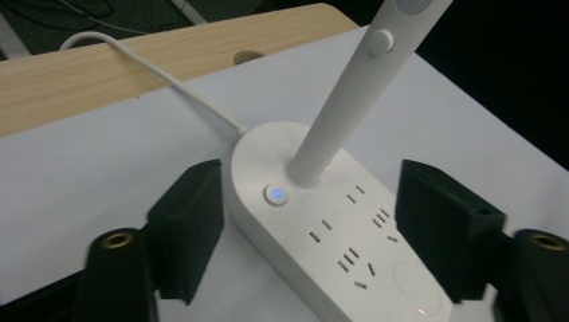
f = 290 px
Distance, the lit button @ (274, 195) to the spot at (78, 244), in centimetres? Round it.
12 cm.
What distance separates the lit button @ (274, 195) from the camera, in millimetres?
187 mm.
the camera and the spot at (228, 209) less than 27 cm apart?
Yep.
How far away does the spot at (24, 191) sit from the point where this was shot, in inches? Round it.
7 in.
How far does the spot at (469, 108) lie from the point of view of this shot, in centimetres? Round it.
41 cm.
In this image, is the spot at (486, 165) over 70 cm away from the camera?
Nope.
